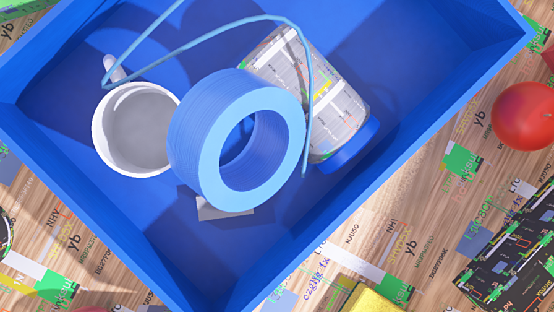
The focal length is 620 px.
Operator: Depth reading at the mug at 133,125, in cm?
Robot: 63.3
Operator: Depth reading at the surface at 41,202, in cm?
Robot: 63.4
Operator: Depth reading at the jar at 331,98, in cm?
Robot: 57.5
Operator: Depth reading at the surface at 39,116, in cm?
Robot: 62.8
